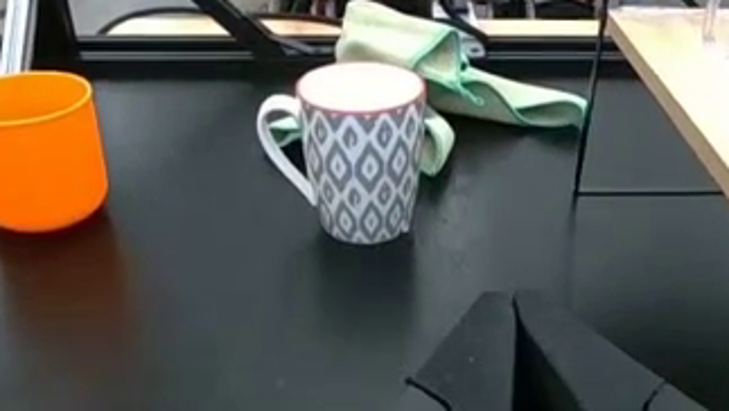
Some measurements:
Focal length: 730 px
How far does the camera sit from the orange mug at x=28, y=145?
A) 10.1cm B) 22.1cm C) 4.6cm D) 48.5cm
D
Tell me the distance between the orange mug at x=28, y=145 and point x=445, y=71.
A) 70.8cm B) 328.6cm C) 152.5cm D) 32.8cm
D
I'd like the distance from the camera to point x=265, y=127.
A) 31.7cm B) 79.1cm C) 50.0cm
C
